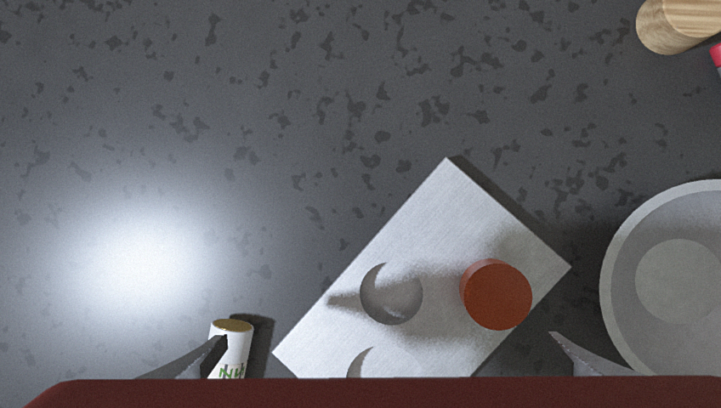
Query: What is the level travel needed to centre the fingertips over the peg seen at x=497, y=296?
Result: 4.4cm.
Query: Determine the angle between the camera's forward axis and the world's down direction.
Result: 5 deg.
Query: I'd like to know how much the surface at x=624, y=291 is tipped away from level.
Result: 45 deg.
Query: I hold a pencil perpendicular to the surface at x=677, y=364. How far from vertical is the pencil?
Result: 51 deg.
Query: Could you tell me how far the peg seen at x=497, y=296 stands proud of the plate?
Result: 1.6cm.
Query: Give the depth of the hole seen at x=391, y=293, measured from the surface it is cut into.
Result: 0.9cm.
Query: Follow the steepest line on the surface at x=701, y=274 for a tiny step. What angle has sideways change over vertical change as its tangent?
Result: 90 deg.
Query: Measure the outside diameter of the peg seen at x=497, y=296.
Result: 2.6cm.
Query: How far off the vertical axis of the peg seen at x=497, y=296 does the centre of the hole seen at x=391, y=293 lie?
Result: 4.1cm.
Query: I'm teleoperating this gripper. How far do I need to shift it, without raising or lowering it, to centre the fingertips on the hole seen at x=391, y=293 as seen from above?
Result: 0.8cm.
